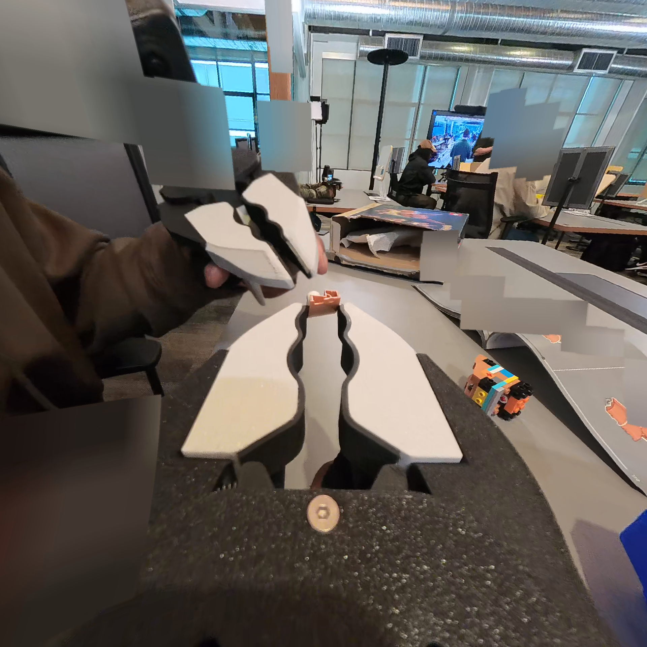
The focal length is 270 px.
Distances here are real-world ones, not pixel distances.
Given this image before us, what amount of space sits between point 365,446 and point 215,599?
4.1 cm

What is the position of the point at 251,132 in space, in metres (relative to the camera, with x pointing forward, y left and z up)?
(4.860, 1.282, 3.424)

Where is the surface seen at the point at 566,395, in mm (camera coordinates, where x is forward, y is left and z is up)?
(233, -209, -61)

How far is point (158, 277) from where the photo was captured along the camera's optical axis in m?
0.28

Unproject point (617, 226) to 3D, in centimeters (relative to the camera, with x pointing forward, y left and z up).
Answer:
(189.1, -205.1, 67.5)

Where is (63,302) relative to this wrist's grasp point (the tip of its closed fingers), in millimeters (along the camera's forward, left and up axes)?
(149, 280, 15)

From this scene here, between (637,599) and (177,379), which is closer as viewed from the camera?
(637,599)

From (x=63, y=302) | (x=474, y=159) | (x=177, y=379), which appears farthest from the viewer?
(x=474, y=159)

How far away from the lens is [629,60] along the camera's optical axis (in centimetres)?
474.8

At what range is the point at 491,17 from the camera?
377.6 centimetres

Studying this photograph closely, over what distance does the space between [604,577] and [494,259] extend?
2.020 feet

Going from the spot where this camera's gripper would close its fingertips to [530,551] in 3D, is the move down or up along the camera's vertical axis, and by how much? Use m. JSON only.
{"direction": "down", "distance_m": 0.050}

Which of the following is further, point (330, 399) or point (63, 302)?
point (63, 302)

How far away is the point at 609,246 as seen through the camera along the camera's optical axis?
321.0 centimetres

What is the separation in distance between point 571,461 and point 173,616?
27.2 cm

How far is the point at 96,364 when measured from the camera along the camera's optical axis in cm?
39.7

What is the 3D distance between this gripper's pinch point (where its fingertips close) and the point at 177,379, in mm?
1457

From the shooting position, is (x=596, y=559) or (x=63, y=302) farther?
(x=63, y=302)

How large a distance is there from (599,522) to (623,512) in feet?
0.07

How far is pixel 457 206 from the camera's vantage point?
2.29 metres

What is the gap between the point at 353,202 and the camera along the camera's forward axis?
79.87 inches

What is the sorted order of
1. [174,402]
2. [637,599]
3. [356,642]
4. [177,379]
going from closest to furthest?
[356,642] → [174,402] → [637,599] → [177,379]

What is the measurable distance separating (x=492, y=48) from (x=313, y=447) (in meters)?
7.29

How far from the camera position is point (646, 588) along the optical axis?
123 millimetres

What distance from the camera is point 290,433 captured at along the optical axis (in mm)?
70

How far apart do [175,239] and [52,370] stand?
20.0 centimetres

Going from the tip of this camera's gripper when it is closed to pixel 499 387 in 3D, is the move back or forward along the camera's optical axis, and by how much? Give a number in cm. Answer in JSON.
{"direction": "forward", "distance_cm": 7.7}
